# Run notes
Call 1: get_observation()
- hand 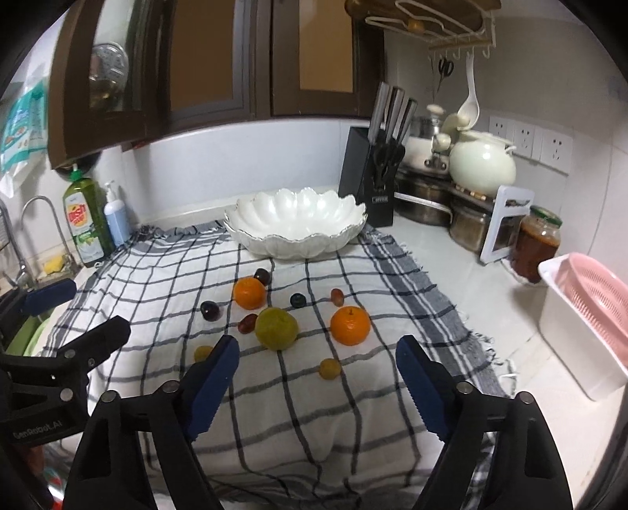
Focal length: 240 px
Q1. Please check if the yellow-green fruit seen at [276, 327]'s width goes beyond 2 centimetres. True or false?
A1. true

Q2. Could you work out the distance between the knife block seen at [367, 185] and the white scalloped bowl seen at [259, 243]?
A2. around 27.8 centimetres

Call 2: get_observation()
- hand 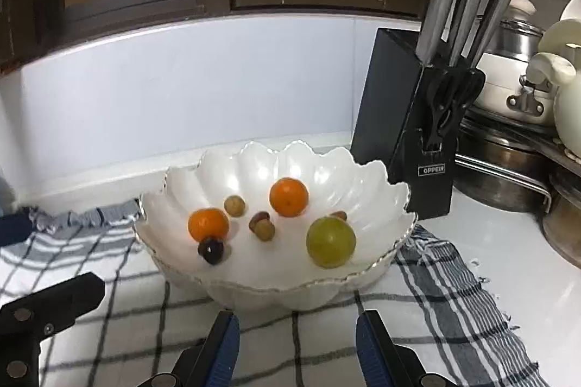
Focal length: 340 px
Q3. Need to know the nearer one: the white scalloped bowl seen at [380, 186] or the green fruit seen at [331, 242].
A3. the green fruit

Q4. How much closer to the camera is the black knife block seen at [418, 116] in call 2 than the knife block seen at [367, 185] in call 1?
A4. 16.0 centimetres

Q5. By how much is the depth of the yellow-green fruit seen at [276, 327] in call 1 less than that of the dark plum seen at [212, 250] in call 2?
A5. 8.1 centimetres

